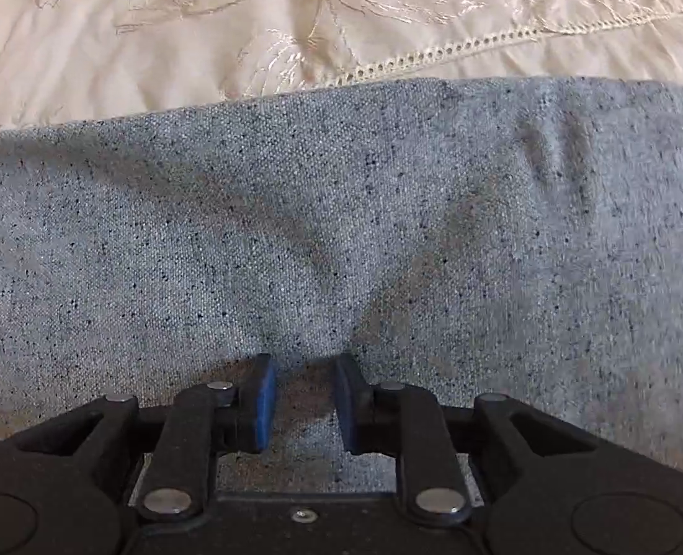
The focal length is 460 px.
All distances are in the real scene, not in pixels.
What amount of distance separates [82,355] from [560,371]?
18.0cm

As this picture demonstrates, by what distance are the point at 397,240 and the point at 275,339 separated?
0.179 feet

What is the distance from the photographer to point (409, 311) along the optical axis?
0.157 metres

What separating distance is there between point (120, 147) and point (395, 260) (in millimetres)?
113

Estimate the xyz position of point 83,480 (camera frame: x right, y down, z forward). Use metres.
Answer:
(-0.041, 0.034, 0.061)

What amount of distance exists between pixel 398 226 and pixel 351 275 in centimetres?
2.4

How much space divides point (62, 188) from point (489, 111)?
0.563 ft

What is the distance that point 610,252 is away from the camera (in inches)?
6.25

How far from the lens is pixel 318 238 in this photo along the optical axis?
0.158 metres

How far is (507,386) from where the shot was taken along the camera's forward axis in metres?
0.153

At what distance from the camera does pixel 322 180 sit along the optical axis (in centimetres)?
16.0

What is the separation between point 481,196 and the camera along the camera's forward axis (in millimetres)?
160

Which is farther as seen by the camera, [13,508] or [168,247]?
[168,247]

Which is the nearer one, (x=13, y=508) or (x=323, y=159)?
(x=13, y=508)

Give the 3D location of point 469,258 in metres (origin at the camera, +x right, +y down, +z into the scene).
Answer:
(0.045, -0.006, 0.157)

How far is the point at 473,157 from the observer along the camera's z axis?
0.529 ft

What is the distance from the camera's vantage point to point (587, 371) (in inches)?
6.15

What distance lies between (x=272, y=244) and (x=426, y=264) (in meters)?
0.054

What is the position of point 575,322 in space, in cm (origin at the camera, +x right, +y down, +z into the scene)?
(8.9, 1.7, 15.8)

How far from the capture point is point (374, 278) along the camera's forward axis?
6.22 inches

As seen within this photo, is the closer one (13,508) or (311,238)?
(13,508)
